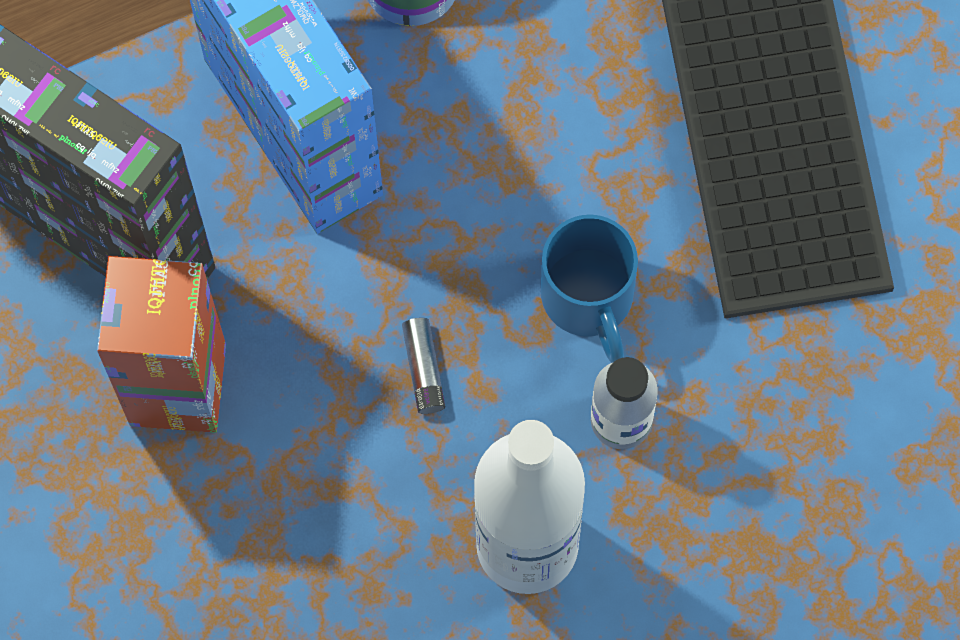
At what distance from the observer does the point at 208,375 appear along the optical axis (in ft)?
7.578

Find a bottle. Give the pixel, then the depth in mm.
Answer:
(528,509), 2154 mm

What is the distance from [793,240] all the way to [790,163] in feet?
0.203

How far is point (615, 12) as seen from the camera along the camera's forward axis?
2.489 meters

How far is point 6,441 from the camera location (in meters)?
2.393

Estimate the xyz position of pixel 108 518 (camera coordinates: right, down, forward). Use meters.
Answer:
(-0.277, 0.148, 2.375)

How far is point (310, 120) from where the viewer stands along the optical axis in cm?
222.0

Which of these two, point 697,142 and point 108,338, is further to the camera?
point 697,142

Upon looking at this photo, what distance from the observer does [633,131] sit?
8.074 ft

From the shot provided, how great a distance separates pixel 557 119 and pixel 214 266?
28.9 cm

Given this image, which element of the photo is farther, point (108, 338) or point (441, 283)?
point (441, 283)

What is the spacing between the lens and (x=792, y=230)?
2.419 metres

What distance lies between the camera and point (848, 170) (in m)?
2.433

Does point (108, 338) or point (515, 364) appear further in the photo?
point (515, 364)

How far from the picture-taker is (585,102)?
2.468 metres

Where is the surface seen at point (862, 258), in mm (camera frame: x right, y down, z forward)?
(290, -47, 2412)

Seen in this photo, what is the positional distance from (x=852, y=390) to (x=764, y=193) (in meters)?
0.165

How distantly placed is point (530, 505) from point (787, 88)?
474 mm
